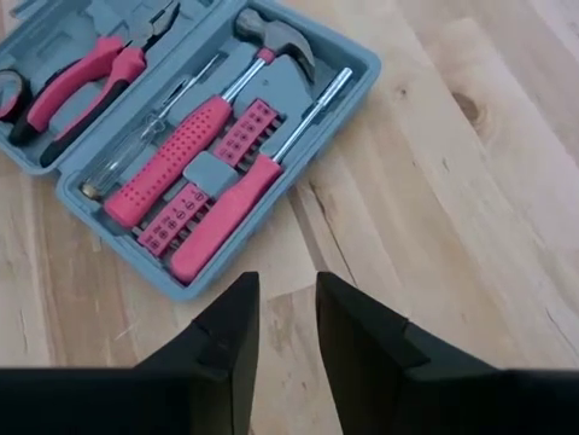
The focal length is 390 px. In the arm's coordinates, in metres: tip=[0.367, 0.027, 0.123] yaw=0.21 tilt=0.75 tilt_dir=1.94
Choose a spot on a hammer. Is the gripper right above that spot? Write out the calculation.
Hammer: at (128, 206)
Spot straight below the gripper: (301, 331)
Error right in the image: about -0.102 m
Error up in the image: about 0.073 m
Image right, in the arm's axes = (cos(yaw), sin(yaw)) = (cos(0.21), sin(0.21)) = (0.978, 0.208)
Image up, in the arm's axes = (-sin(yaw), cos(yaw)) = (-0.208, 0.978)
Move = error right * image right + error up * image up = -0.102 * (0.978, 0.208) + 0.073 * (-0.208, 0.978) = (-0.115, 0.050) m
Goal = tip + move = (0.367, 0.027) + (-0.115, 0.050) = (0.252, 0.077) m
Distance to move = sqrt((-0.115)^2 + 0.050^2) = 0.125 m
Lined up (within 0.02 m)? 0.125 >= 0.02, so no
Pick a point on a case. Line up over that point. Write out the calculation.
Case: at (52, 38)
Spot straight below the gripper: (301, 331)
Error right in the image: about -0.190 m
Error up in the image: about 0.232 m
Image right, in the arm's axes = (cos(yaw), sin(yaw)) = (cos(0.21), sin(0.21)) = (0.978, 0.208)
Image up, in the arm's axes = (-sin(yaw), cos(yaw)) = (-0.208, 0.978)
Move = error right * image right + error up * image up = -0.190 * (0.978, 0.208) + 0.232 * (-0.208, 0.978) = (-0.234, 0.187) m
Goal = tip + move = (0.367, 0.027) + (-0.234, 0.187) = (0.133, 0.214) m
Distance to move = sqrt((-0.234)^2 + 0.187^2) = 0.300 m
Lined up before the move (within 0.02 m)? 0.300 >= 0.02, so no
